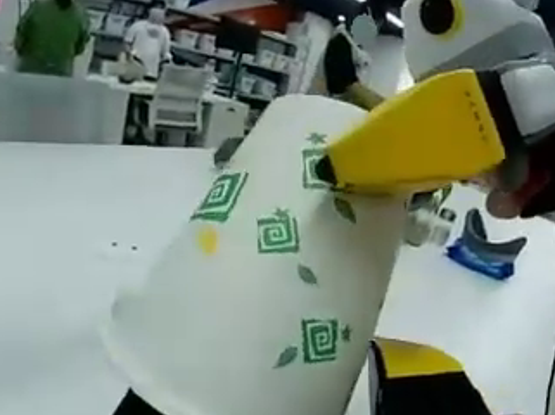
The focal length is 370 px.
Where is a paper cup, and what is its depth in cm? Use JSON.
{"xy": [244, 332], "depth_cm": 6.3}
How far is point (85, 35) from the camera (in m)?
1.92
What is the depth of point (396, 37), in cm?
560.6
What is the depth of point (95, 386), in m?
0.27
